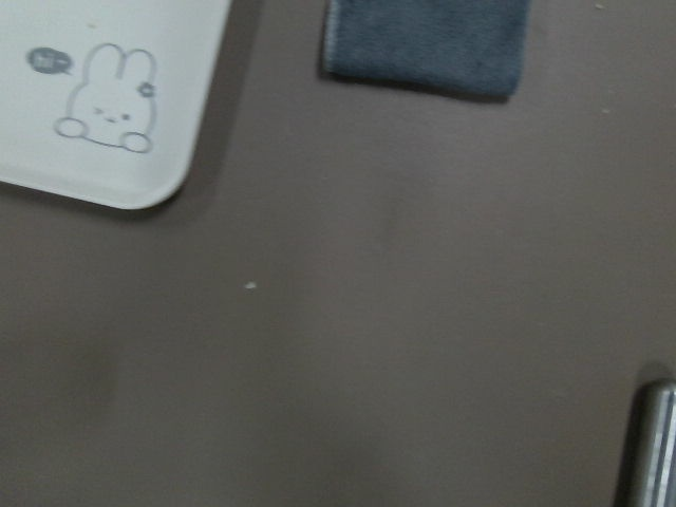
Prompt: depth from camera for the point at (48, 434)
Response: About 11.8 in

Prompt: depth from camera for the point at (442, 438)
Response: About 12.0 in

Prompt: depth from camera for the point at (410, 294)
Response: About 12.0 in

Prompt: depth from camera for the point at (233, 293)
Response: About 12.0 in

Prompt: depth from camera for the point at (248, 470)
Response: About 11.9 in

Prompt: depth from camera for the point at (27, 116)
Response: About 11.9 in

